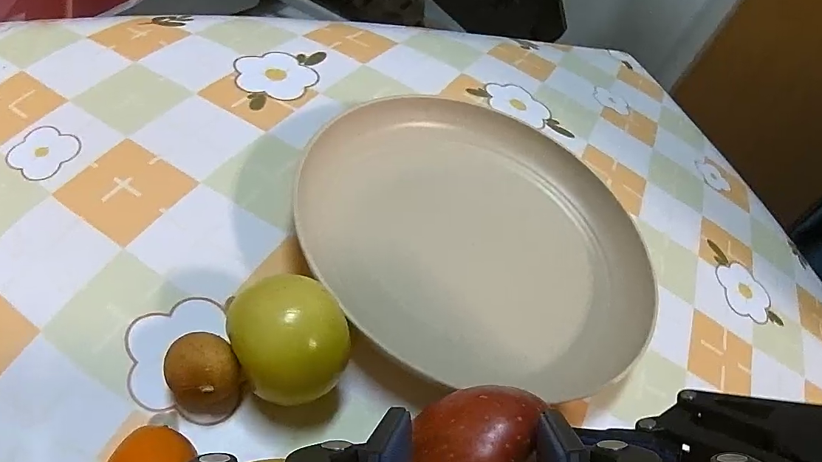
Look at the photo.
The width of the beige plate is 0.188 m.
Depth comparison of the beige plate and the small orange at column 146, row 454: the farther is the beige plate.
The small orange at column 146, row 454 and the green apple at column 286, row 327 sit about 0.063 m from each other.
